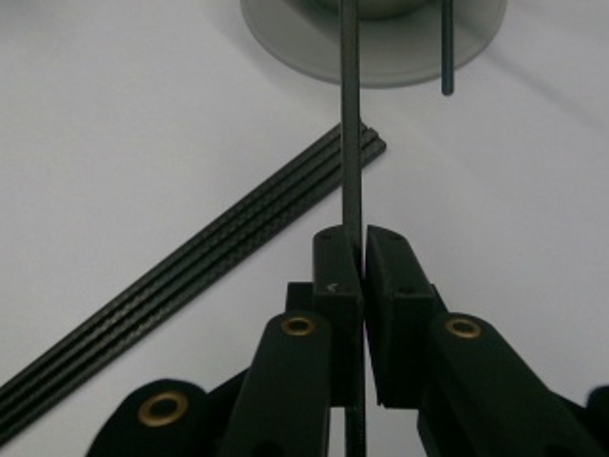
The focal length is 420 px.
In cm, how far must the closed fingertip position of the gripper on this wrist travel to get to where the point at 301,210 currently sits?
8.2

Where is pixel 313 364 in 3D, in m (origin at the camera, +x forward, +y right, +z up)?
(0.060, 0.001, -0.020)

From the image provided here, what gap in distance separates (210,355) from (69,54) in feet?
0.635

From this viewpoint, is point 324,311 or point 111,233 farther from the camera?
point 111,233

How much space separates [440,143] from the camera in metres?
0.206

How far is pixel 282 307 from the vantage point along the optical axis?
178mm

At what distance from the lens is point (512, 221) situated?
0.189 m

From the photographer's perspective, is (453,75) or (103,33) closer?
(453,75)

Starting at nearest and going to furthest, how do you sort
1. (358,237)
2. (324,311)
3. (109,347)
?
(324,311)
(358,237)
(109,347)

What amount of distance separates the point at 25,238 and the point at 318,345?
187 mm

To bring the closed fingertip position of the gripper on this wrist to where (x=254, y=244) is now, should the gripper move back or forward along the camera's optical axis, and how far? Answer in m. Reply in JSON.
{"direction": "forward", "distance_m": 0.074}

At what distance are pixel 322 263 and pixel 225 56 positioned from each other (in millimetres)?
189

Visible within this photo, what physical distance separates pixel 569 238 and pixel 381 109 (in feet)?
0.359

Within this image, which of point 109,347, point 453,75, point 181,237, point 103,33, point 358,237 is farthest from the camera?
point 103,33

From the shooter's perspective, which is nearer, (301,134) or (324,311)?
(324,311)

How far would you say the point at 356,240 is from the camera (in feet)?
0.320

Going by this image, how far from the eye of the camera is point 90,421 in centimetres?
16.4

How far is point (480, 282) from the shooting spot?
0.178 meters

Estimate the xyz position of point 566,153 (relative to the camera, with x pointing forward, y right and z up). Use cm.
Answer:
(20.1, 13.0, 3.7)

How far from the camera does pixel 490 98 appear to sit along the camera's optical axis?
216 mm

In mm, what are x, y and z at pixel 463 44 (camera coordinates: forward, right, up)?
(225, 88, 102)

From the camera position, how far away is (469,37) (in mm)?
227

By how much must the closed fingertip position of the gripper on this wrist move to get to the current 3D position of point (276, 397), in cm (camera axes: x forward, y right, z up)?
(-5.8, -1.5, -1.6)

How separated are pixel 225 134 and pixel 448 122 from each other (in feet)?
0.376

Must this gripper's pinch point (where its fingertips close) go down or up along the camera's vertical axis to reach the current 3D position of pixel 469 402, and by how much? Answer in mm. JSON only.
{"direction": "down", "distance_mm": 16}

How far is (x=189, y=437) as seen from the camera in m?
0.050

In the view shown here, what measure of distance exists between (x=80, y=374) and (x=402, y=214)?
0.153 m
